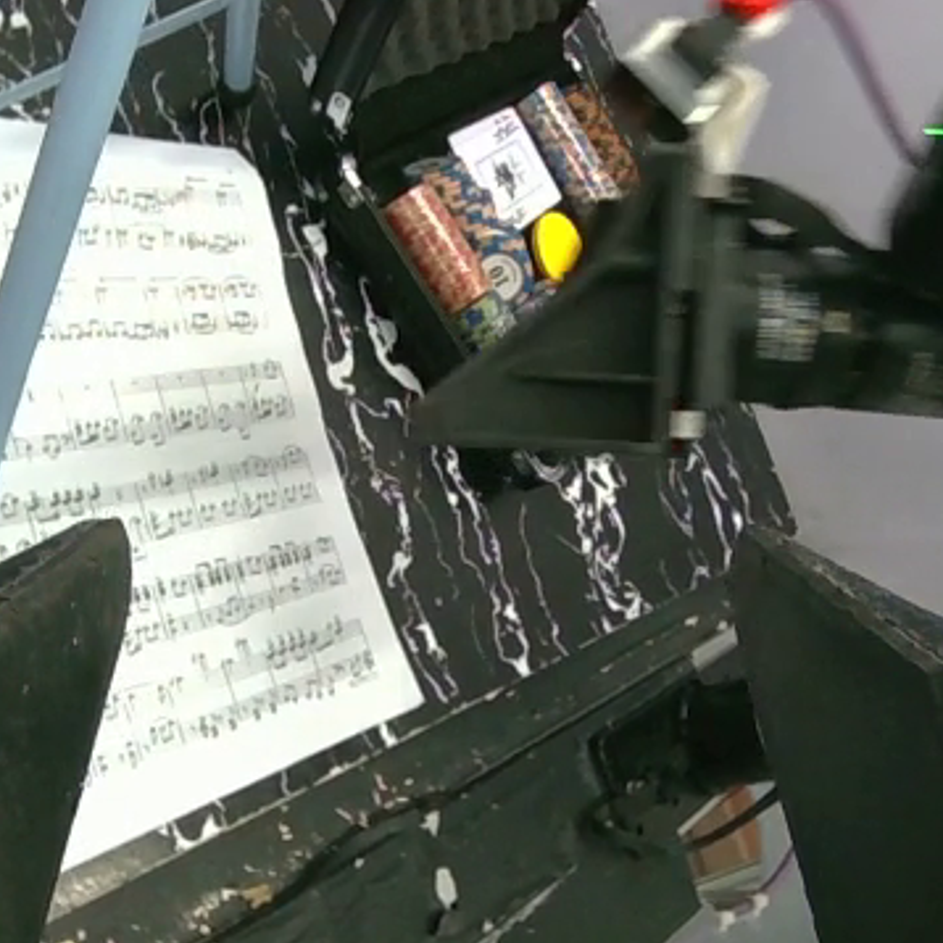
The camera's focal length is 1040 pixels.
If the stand leg at pixel (43, 209) is the target, is a rightward correction in the camera view the wrong move?
A) no
B) yes
B) yes

Pulled directly away from the camera, would the stand leg at pixel (43, 209) lead the way ahead of the page at pixel (172, 406)?
A) no
B) yes
A) no

